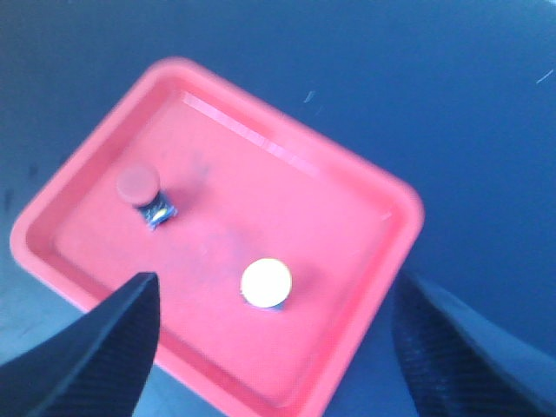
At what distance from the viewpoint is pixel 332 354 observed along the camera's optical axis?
1.231 feet

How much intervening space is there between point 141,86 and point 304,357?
1.062 ft

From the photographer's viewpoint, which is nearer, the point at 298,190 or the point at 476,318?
the point at 476,318

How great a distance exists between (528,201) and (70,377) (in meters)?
0.497

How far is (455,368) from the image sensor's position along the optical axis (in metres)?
0.086

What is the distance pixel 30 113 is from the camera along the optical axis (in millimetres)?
486

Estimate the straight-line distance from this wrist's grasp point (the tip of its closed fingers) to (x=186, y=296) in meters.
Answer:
0.314

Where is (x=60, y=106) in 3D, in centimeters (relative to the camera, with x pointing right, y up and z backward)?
(-24.6, 10.0, -49.0)

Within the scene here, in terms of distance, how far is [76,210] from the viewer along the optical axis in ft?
1.456

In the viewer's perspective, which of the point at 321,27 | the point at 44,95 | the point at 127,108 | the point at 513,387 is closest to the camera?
the point at 513,387

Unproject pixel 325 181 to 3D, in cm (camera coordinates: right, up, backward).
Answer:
(5.1, 1.5, -46.2)

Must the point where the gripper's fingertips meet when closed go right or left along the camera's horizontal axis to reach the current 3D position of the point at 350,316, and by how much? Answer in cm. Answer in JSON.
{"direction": "right", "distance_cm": 6.7}

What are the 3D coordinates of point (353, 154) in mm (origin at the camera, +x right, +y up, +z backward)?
(84, 45, -477)

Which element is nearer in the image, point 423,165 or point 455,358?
point 455,358

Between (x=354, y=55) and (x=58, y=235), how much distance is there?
390 millimetres

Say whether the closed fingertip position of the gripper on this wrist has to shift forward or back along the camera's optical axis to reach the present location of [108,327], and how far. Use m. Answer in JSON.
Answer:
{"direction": "back", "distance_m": 0.033}

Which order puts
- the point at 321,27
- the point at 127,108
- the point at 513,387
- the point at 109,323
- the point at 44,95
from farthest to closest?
1. the point at 321,27
2. the point at 44,95
3. the point at 127,108
4. the point at 109,323
5. the point at 513,387

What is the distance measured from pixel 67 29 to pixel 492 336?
583mm

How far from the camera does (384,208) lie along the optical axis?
0.447 m

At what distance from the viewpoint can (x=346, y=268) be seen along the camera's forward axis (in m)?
0.430

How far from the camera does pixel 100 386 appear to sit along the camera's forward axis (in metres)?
0.082

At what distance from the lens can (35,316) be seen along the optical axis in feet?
1.340

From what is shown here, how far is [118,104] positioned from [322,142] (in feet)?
0.781

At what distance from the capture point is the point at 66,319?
0.408 metres

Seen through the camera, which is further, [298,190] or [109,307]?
[298,190]

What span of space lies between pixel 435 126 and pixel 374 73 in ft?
0.316

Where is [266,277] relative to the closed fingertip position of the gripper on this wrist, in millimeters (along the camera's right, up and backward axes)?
(-9, -38, -229)
